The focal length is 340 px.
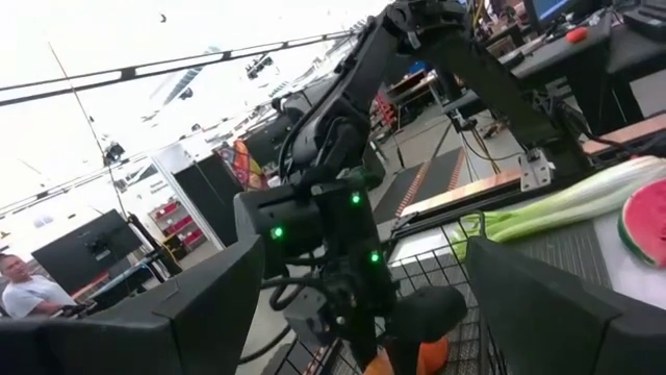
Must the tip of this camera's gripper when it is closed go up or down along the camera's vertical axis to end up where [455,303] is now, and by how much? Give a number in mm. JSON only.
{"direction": "down", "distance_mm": 79}

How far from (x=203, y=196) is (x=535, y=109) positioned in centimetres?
486.8

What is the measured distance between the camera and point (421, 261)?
0.633m

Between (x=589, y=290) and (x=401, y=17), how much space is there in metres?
0.382

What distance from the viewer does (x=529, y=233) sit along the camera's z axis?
0.510m

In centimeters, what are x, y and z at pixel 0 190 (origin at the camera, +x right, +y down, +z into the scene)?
(-340.9, -0.6, 339.4)

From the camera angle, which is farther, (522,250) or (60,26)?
(60,26)

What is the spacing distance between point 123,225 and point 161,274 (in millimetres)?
592

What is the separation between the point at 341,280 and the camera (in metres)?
0.298

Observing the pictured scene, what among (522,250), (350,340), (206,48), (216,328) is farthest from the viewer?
(206,48)

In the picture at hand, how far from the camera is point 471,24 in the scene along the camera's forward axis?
0.416 meters

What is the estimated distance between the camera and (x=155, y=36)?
3464 millimetres

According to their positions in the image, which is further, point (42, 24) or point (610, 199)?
point (42, 24)

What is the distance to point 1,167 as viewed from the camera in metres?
3.328

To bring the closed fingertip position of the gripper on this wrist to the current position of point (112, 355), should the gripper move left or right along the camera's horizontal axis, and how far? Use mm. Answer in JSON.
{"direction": "left", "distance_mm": 39}

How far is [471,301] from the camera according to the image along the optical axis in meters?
0.465

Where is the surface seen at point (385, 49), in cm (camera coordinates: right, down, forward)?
(5.3, -15.1, 35.9)

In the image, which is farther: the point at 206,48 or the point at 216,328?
the point at 206,48

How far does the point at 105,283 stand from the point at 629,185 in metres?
3.609

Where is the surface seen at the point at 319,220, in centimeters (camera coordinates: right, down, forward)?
(-1.4, 2.7, 30.4)

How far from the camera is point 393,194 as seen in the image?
367.1 centimetres

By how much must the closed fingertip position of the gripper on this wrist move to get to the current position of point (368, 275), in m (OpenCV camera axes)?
(0.020, 0.059, 0.200)

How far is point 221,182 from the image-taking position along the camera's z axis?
4.942 m

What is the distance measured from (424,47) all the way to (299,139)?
0.208 meters

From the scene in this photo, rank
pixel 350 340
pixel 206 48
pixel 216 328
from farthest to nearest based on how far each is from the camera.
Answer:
pixel 206 48, pixel 350 340, pixel 216 328

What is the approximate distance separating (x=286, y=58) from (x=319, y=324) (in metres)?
5.221

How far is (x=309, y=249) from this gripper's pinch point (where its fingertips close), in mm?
195
